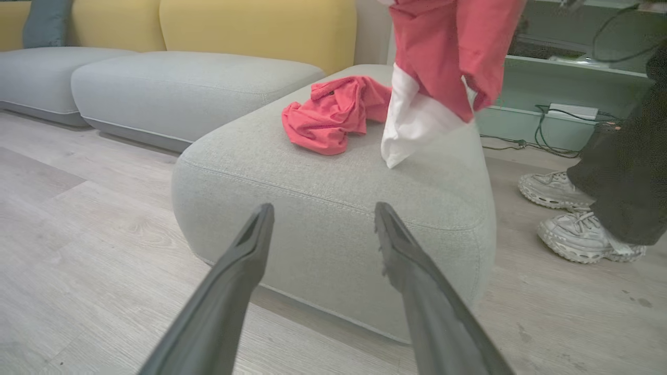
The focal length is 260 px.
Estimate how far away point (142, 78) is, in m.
1.031
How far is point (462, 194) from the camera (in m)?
0.369
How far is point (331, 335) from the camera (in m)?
0.549
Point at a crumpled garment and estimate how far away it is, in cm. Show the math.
Location: (333, 112)
Endpoints: (293, 144), (377, 81)
Apparent size = √((377 - 293)² + (144 - 81)²) = 105 px
True size ≈ 18.0 cm
Depth = focal length · true size / apparent size = 260 · 18.0 / 105 = 44.6 cm
